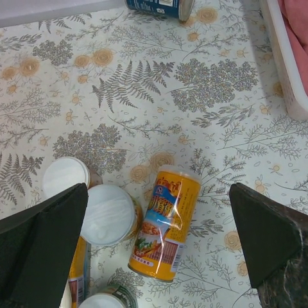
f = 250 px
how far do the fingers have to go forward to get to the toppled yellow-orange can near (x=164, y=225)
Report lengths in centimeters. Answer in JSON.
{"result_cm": 5.8}

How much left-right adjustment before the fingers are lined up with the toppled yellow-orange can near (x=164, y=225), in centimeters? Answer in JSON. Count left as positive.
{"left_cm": -0.6}

